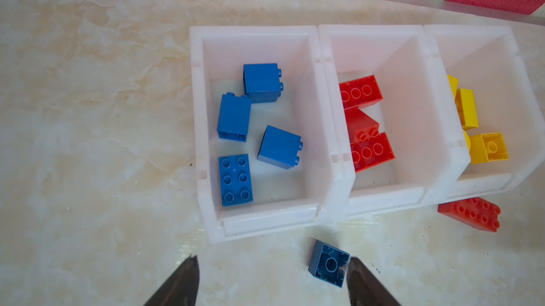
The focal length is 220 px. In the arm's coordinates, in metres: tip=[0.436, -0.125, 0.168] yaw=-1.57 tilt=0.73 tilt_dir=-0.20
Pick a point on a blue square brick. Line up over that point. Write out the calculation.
Blue square brick: at (329, 268)
Going straight down, the gripper lands at: (252, 231)
Gap right in the picture ≈ 0.082 m
Gap up in the picture ≈ -0.037 m
Picture right, in the arm's axes = (cos(yaw), sin(yaw)) = (cos(-1.57), sin(-1.57)) = (0.001, -1.000)
Picture up, in the arm's axes = (-sin(yaw), cos(yaw)) = (1.000, 0.001)
Move = gap right * picture right + gap up * picture up = 0.082 * (0.001, -1.000) + (-0.037) * (1.000, 0.001) = (-0.037, -0.082) m
New position = tip + move = (0.436, -0.125) + (-0.037, -0.082) = (0.399, -0.207) m
Distance to move = sqrt((-0.037)^2 + (-0.082)^2) = 0.090 m
Lined up before the move (within 0.02 m)? 0.090 >= 0.02, so no
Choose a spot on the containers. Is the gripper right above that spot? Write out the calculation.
Containers: at (269, 221)
Going straight down, the gripper lands at: (252, 231)
Gap right in the picture ≈ 0.015 m
Gap up in the picture ≈ 0.009 m
Picture right, in the arm's axes = (cos(yaw), sin(yaw)) = (cos(-1.57), sin(-1.57)) = (0.001, -1.000)
Picture up, in the arm's axes = (-sin(yaw), cos(yaw)) = (1.000, 0.001)
Move = gap right * picture right + gap up * picture up = 0.015 * (0.001, -1.000) + 0.009 * (1.000, 0.001) = (0.009, -0.015) m
New position = tip + move = (0.436, -0.125) + (0.009, -0.015) = (0.445, -0.140) m
Distance to move = sqrt(0.009^2 + (-0.015)^2) = 0.017 m
Lined up (within 0.02 m)? 0.017 < 0.02, so yes
